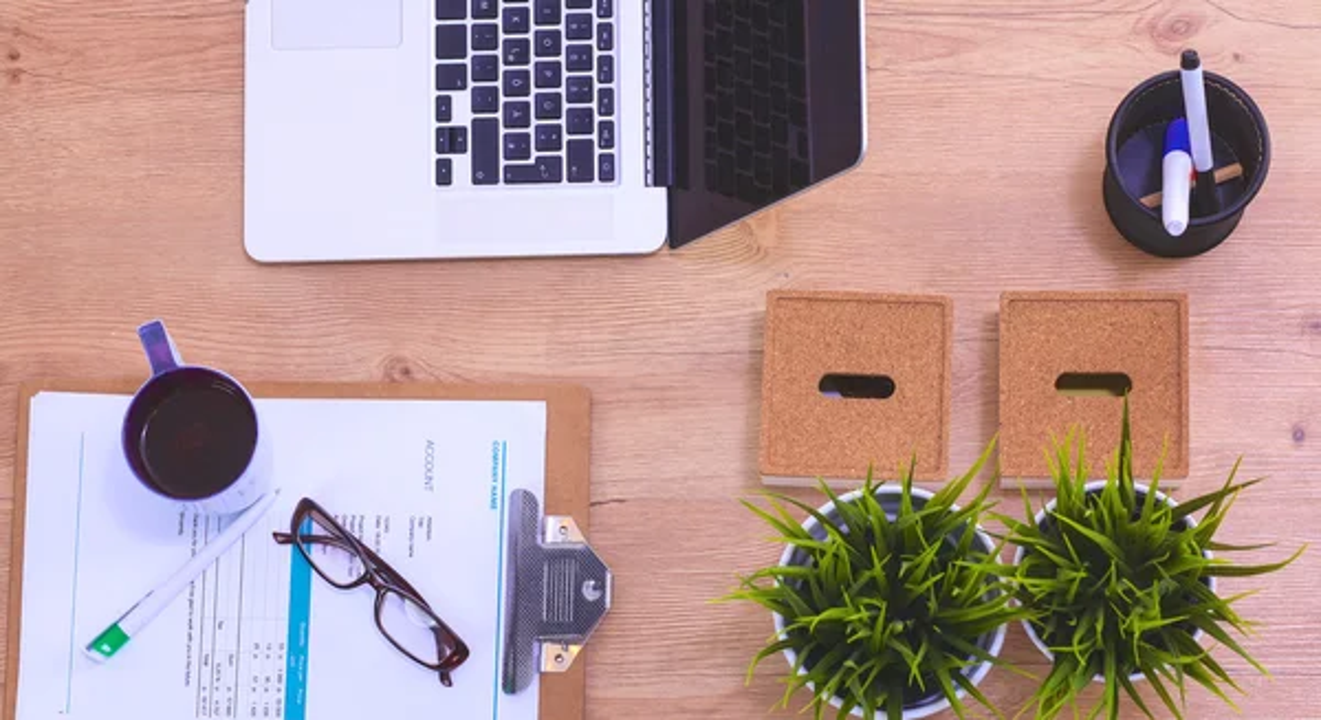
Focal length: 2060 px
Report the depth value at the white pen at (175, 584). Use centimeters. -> The camera is 117.5 centimeters from the white pen at (175, 584).
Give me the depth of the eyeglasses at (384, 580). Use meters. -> It's roughly 1.171 meters from the lens.
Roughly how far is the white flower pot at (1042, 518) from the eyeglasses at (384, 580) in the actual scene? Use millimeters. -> It's about 371 millimeters.
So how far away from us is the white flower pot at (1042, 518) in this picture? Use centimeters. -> 111.4 centimeters or so.
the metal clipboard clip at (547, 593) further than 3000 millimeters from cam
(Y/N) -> N.
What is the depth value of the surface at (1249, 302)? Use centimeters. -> 118.9 centimeters or so.
